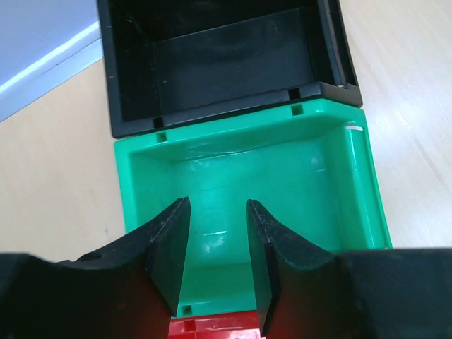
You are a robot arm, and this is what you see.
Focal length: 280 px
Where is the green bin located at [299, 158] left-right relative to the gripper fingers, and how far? 6.8 cm to the right
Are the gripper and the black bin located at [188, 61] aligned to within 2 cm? no
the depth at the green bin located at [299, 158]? approximately 24.2 cm
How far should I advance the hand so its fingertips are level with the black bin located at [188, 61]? approximately 16.4 cm
